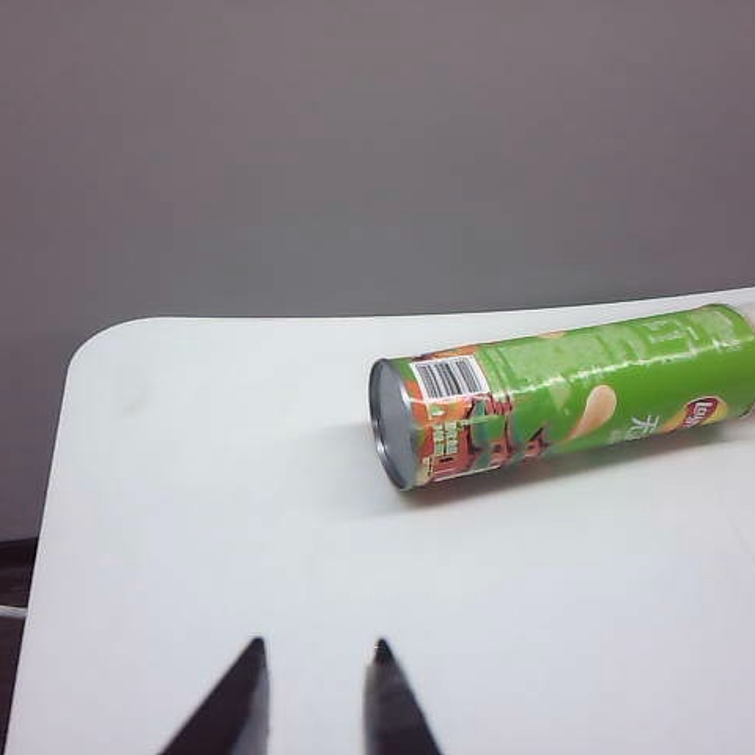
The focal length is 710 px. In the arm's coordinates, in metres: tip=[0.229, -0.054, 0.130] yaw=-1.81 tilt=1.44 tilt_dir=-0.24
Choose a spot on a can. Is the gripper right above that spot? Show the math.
Can: pixel (466, 409)
Spot straight below the gripper: below the image
Gap right in the image ≈ 0.045 m
Gap up in the image ≈ 0.203 m
Image right, in the arm's axes = (cos(yaw), sin(yaw)) = (cos(-1.81), sin(-1.81)) = (-0.237, -0.972)
Image up, in the arm's axes = (-sin(yaw), cos(yaw)) = (0.972, -0.237)
Move = gap right * image right + gap up * image up = 0.045 * (-0.237, -0.972) + 0.203 * (0.972, -0.237) = (0.187, -0.092) m
Target = tip + move = (0.229, -0.054) + (0.187, -0.092) = (0.416, -0.146) m
Distance to move = sqrt(0.187^2 + (-0.092)^2) = 0.208 m
Lined up (within 0.02 m)? 0.208 >= 0.02, so no
